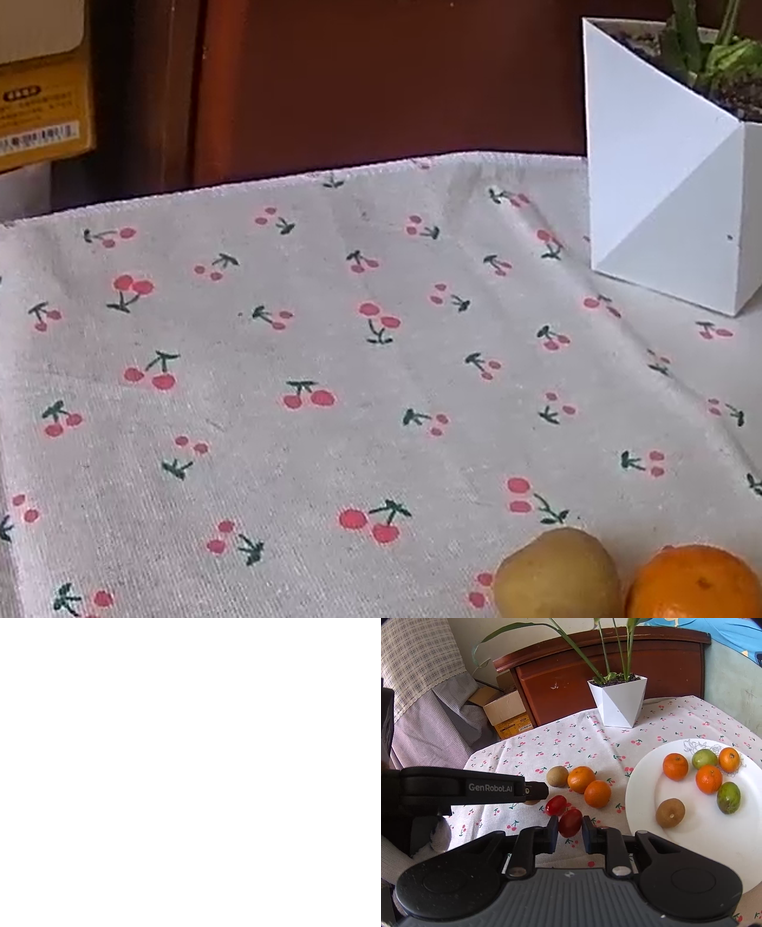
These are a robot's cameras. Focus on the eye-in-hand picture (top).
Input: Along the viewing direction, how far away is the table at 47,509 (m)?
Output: ~0.198 metres
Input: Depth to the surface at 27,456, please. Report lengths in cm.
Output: ~21.0 centimetres
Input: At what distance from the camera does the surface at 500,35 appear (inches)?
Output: ~12.4 inches
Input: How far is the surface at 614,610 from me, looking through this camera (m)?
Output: ~0.183 metres
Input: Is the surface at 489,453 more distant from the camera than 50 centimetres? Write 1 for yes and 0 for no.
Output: 0
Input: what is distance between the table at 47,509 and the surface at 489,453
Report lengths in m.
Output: ~0.118 metres
